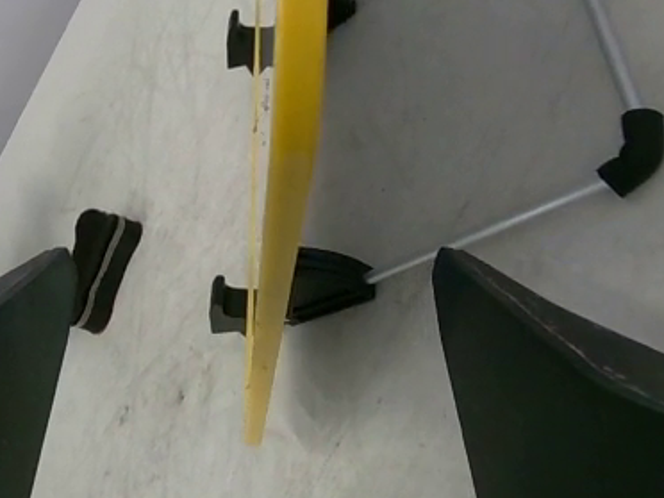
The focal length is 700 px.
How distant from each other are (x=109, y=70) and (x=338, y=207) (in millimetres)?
342

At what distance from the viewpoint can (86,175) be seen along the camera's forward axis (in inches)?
19.94

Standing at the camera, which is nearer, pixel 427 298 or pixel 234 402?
pixel 427 298

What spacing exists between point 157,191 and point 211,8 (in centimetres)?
13.3

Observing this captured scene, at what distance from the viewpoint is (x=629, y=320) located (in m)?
0.20

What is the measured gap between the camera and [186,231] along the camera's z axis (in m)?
0.38

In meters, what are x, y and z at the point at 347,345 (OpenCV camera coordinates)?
(0.005, 0.035, 0.265)

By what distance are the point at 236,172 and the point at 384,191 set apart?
0.11 meters

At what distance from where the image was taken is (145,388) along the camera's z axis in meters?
0.35

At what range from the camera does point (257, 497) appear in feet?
0.90

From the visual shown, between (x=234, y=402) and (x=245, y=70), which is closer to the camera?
(x=234, y=402)

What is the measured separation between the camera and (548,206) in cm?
22.1

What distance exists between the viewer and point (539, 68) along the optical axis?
241 mm

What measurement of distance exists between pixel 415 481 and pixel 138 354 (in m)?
0.19

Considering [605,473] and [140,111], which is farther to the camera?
[140,111]

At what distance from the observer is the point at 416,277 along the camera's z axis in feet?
0.82

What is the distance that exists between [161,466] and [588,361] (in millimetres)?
270

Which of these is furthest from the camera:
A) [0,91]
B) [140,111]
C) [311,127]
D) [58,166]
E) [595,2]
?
[0,91]

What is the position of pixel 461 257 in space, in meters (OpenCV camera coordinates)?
(0.026, 0.002, 0.144)

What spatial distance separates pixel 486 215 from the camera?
0.777 feet

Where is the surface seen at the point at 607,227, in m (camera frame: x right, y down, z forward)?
(0.078, -0.007, 0.207)

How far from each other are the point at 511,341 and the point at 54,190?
50.9 cm

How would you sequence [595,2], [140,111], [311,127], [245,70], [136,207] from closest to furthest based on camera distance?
[311,127] < [595,2] < [245,70] < [136,207] < [140,111]
